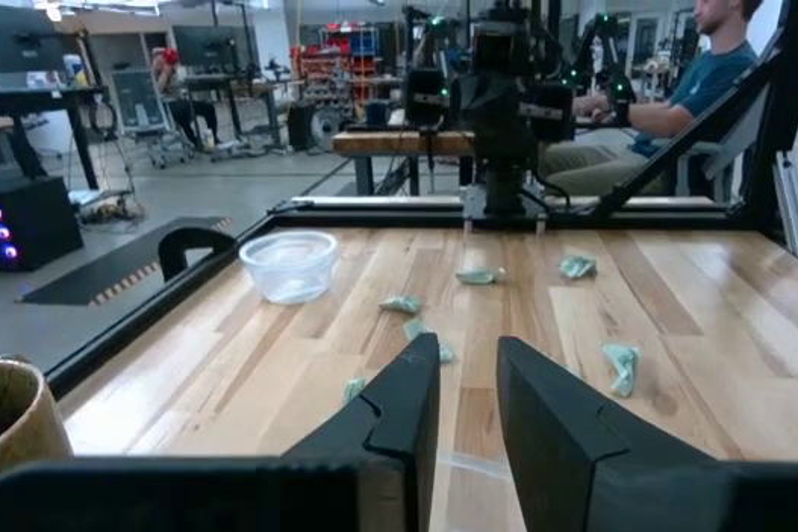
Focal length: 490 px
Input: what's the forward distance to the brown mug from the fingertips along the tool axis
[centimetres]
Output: The forward distance from the fingertips along the approach axis to the brown mug is 5.8 cm.
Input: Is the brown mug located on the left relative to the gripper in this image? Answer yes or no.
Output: Yes.
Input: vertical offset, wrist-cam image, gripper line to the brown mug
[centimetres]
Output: In the gripper frame, the brown mug's up/down displacement from the approach line is 6.7 cm down.
